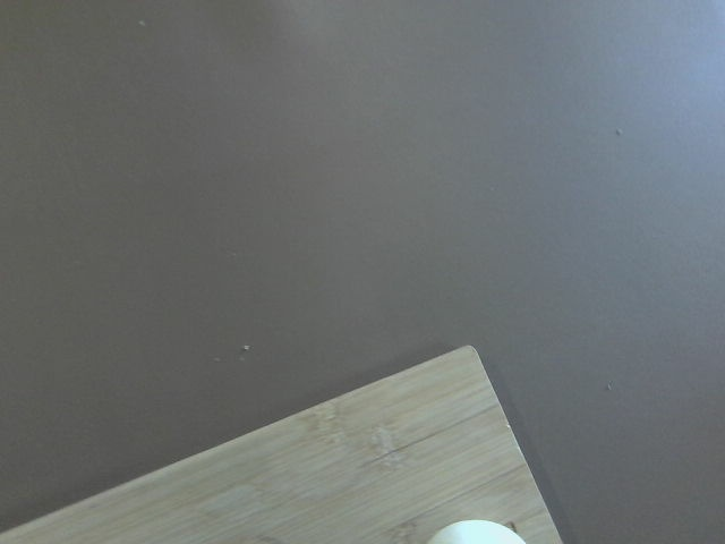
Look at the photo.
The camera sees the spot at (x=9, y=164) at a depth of 28 centimetres.
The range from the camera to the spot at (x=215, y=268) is 28 centimetres.
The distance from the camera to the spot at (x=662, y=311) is 32 centimetres.
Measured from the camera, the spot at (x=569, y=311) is 31 centimetres away.
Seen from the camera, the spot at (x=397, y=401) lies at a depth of 26 centimetres.
